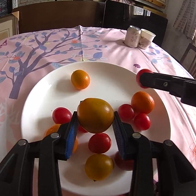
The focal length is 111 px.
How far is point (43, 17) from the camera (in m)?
0.837
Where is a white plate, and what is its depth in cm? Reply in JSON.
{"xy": [39, 94], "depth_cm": 17.9}
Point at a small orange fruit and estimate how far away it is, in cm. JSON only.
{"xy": [80, 82], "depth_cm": 21.0}
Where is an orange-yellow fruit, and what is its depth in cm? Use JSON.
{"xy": [95, 115], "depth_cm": 9.7}
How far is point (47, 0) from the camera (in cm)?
76.5
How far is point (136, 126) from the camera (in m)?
0.174
